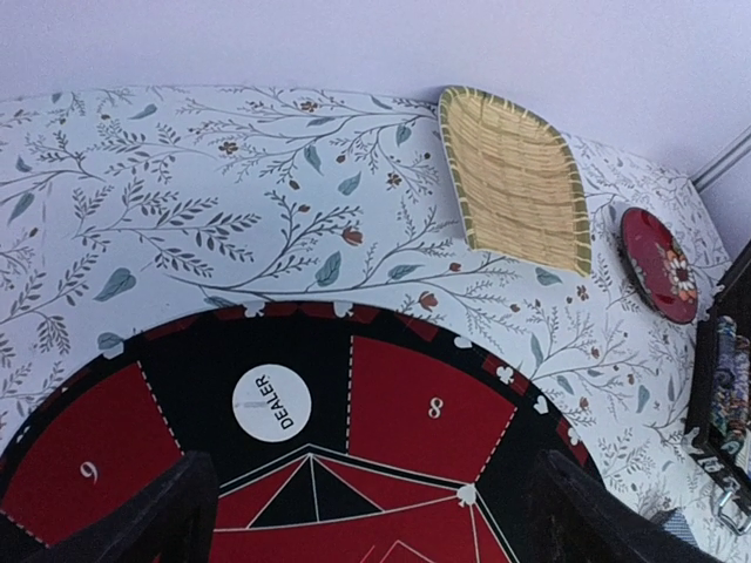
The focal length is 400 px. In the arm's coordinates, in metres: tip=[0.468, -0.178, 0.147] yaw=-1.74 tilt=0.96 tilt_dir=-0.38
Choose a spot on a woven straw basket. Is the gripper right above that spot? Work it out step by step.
Woven straw basket: pixel (518, 181)
Going straight down, the gripper lands at: (302, 472)
Error right in the image ≈ 0.194 m
Error up in the image ≈ 0.265 m
Image right, in the arm's axes = (cos(yaw), sin(yaw)) = (cos(-1.74), sin(-1.74)) = (-0.168, -0.986)
Image up, in the arm's axes = (-sin(yaw), cos(yaw)) = (0.986, -0.168)
Move = error right × image right + error up × image up = 0.194 × (-0.168, -0.986) + 0.265 × (0.986, -0.168) = (0.229, -0.236) m
Goal = tip + move = (0.468, -0.178) + (0.229, -0.236) = (0.697, -0.414) m
Length of the move = √(0.229² + (-0.236)²) = 0.329 m
Lined up (within 0.02 m)? 0.329 ≥ 0.02, so no
